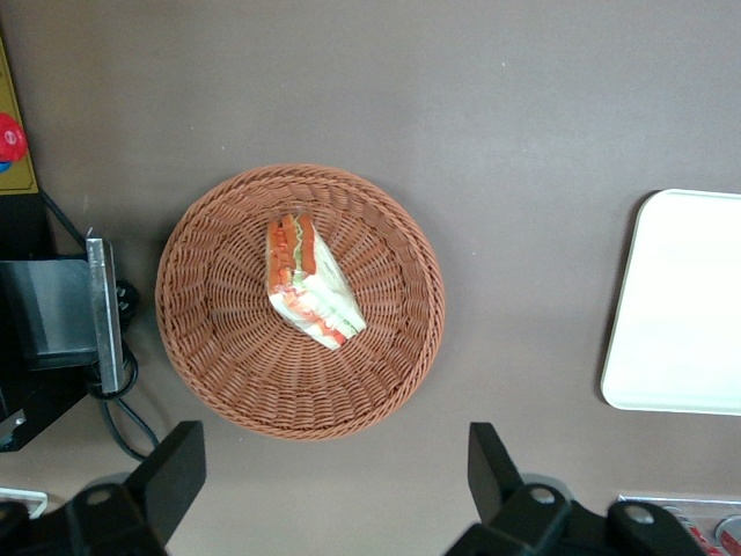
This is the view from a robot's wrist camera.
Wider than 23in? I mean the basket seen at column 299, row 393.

No.

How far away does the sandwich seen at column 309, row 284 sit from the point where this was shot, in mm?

372mm.

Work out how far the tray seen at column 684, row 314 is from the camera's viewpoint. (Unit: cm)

53.0cm.

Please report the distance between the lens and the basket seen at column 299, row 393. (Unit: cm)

52.2cm.

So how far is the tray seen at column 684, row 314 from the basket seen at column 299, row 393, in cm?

46.6cm.

